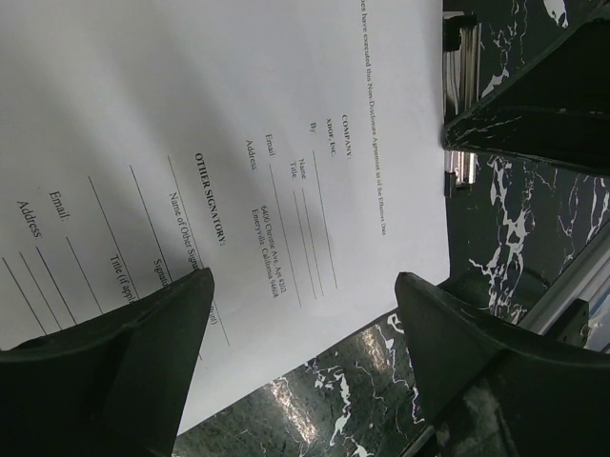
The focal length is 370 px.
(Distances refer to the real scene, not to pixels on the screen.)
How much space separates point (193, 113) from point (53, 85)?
4.2 cm

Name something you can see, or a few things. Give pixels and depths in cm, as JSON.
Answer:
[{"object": "signature page", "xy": [239, 114], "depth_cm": 14.4}]

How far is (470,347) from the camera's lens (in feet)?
0.272

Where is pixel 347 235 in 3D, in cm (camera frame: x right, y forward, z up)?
(2.1, 18.8, -0.2)

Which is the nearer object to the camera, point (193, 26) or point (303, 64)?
point (193, 26)

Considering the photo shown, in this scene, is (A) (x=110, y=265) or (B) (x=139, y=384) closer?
(B) (x=139, y=384)

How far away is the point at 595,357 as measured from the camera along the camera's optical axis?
0.064 m

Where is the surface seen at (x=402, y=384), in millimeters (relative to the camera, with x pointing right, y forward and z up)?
(66, 252, -104)

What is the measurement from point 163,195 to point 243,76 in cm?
5.4

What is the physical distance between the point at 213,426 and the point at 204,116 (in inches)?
5.48

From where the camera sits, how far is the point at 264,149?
0.153 metres

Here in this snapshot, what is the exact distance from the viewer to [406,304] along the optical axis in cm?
13.3

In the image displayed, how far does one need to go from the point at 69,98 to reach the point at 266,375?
0.467ft

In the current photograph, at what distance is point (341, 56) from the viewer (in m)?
0.162

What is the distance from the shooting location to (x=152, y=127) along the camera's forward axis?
0.420ft

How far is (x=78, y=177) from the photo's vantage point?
12.0 centimetres

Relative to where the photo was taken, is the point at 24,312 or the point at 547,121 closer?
the point at 24,312

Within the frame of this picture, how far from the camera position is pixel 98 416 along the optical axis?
0.230 feet
